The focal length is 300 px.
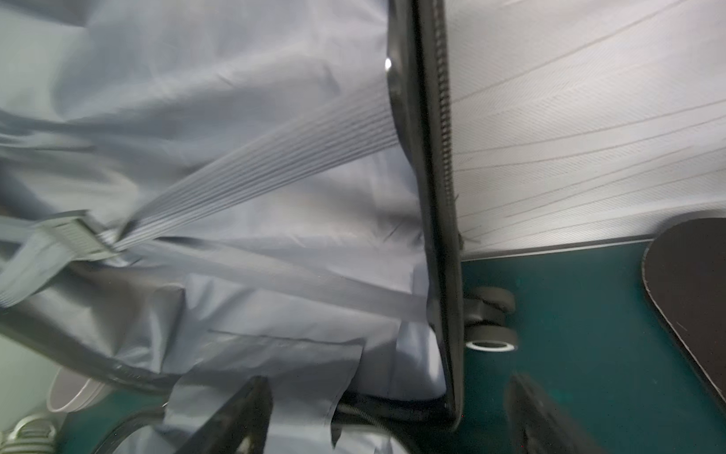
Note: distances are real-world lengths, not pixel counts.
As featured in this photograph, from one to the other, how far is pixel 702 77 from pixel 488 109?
129 millimetres

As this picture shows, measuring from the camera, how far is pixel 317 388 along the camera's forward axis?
27.4 cm

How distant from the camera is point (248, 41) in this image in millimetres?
167

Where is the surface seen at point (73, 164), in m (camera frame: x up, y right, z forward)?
(0.046, -0.226, 0.242)

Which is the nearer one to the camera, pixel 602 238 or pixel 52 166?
pixel 52 166

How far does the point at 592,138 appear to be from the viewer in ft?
0.752

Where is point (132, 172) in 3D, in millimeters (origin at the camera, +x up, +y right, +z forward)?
(40, -181, 242)

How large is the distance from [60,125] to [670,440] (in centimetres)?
49.7

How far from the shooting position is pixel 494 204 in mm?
303

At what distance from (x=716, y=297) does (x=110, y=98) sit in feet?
1.545

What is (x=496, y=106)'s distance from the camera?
222mm

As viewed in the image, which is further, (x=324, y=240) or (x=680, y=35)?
(x=324, y=240)

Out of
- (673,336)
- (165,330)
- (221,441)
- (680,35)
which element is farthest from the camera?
(165,330)

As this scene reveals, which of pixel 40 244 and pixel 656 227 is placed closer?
pixel 40 244

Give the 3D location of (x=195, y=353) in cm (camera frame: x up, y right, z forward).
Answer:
(-13.9, -19.7, 35.9)

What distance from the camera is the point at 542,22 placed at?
17.5cm

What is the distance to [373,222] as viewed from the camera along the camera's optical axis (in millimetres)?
253

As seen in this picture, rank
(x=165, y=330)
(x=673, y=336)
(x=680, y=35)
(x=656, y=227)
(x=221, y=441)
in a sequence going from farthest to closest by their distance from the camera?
(x=165, y=330) → (x=656, y=227) → (x=673, y=336) → (x=680, y=35) → (x=221, y=441)

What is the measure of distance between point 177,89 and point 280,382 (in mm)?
246

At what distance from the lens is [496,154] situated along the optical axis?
25.7 cm

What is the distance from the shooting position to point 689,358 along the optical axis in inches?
9.13

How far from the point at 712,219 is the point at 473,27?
11.08 inches

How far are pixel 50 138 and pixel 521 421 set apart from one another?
323 millimetres
